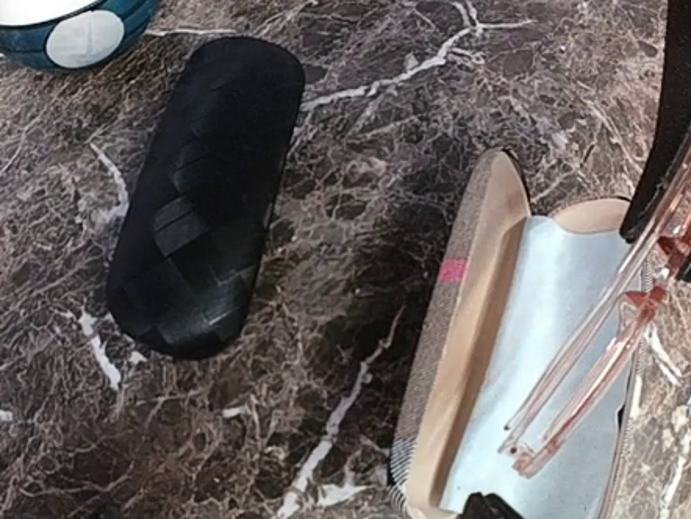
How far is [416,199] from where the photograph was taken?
10.29 inches

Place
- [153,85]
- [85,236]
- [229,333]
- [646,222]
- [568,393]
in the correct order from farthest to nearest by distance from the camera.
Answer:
[153,85]
[85,236]
[229,333]
[568,393]
[646,222]

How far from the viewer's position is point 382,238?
0.826 ft

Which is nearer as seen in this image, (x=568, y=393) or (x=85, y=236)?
(x=568, y=393)

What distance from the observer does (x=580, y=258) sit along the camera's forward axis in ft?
0.782

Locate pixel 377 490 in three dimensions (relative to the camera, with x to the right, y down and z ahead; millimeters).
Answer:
(15, 96, 210)

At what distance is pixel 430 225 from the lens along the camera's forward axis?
0.257 metres

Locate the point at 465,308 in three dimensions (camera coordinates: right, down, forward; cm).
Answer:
(4.6, 1.9, 20.2)

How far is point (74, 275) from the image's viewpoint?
9.05 inches

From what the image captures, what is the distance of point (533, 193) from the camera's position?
270 mm

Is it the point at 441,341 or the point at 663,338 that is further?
the point at 663,338

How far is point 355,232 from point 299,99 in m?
0.068

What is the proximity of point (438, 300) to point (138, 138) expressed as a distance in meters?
0.175

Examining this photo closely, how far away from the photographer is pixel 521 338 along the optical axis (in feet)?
0.731

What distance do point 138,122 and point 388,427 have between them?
19.7cm

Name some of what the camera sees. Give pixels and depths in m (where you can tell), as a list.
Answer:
- closed black checkered case (205, 196): 0.210 m
- pink glasses (615, 336)
- open case (490, 321): 0.223 m

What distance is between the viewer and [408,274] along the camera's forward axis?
9.70 inches

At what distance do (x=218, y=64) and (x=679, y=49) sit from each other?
7.64 inches
